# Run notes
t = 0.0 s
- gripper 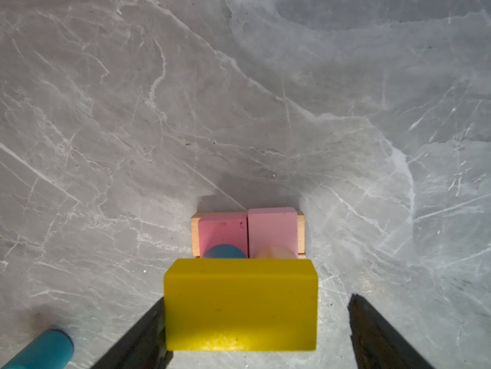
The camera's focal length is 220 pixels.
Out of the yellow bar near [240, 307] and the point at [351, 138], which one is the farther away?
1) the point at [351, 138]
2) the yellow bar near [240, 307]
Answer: 1
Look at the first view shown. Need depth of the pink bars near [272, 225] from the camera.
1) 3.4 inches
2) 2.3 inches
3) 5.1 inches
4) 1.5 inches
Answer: 3
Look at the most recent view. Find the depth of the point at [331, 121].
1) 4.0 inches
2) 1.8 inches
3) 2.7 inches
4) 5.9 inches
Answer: 4
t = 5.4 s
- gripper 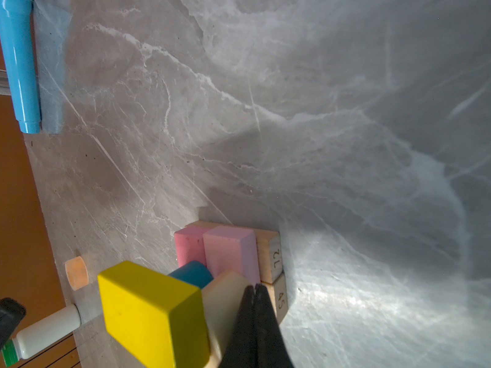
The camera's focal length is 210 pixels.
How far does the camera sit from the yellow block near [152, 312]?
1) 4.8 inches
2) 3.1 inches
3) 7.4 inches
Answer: 2
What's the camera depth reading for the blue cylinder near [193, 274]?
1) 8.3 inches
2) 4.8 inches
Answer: 2
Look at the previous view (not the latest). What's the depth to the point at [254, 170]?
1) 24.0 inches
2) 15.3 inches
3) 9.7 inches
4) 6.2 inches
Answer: 4
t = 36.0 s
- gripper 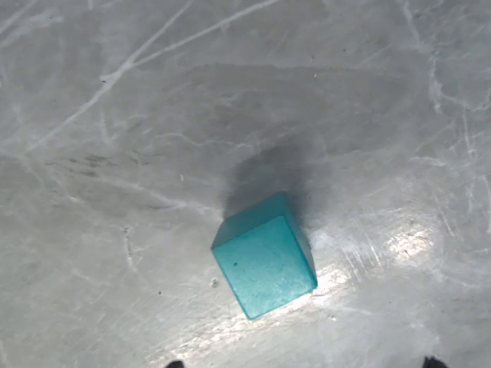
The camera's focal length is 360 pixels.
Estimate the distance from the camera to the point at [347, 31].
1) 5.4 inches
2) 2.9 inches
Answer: 1
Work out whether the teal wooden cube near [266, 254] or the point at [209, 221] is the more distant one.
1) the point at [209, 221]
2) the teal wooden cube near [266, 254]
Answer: 1
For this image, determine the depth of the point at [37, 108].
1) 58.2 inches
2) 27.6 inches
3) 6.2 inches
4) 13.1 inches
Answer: 3
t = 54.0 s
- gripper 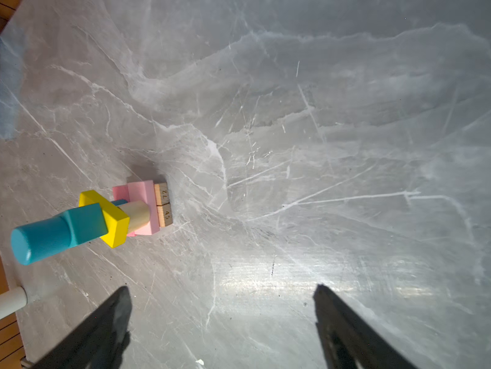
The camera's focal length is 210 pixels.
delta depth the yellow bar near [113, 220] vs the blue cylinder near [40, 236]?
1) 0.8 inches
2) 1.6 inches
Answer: 2
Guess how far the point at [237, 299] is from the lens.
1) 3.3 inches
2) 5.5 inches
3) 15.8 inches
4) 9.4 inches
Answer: 4
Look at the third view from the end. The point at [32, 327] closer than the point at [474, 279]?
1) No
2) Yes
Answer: 1
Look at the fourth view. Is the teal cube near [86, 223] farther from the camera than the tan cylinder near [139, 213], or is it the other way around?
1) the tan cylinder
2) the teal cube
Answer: 1
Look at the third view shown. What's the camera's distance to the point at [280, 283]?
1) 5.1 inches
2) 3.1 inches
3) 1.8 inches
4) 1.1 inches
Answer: 1
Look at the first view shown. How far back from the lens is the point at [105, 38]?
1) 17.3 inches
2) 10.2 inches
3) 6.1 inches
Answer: 3
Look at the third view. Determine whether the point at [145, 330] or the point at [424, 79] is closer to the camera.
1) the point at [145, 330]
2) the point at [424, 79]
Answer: 2
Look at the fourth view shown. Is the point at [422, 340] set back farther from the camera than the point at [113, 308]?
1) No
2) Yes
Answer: 2
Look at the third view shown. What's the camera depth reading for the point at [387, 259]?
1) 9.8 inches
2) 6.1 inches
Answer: 2
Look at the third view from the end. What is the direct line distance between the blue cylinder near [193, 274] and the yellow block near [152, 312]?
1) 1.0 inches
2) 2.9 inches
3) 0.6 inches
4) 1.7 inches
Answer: 4
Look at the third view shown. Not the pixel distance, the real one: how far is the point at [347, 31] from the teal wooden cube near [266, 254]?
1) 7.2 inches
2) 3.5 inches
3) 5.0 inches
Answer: 2
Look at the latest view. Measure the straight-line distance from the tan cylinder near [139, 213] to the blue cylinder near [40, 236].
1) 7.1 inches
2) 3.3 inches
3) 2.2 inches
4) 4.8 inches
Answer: 2
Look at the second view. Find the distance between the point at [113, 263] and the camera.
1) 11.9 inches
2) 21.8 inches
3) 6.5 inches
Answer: 1
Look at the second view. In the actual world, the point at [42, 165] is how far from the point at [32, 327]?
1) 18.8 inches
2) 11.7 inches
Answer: 2
